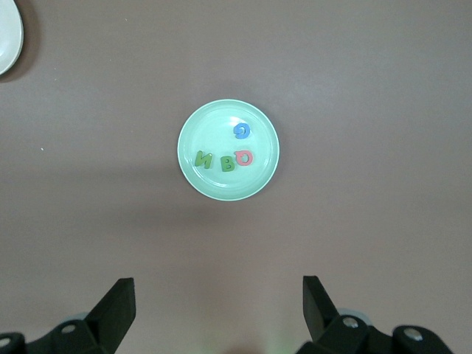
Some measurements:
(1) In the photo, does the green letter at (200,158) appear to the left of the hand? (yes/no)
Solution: yes
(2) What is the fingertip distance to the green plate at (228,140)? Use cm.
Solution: 43.0 centimetres
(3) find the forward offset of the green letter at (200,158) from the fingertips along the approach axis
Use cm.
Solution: 42.3 centimetres
